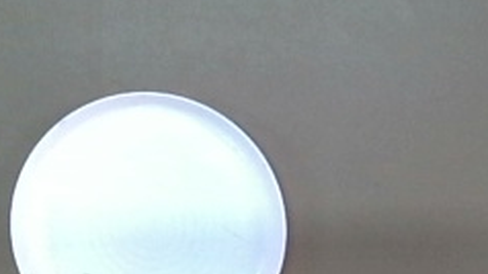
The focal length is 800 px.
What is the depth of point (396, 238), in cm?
55.1
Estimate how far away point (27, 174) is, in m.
0.53
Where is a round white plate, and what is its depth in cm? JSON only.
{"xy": [150, 227], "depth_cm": 54.8}
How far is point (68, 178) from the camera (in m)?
0.54
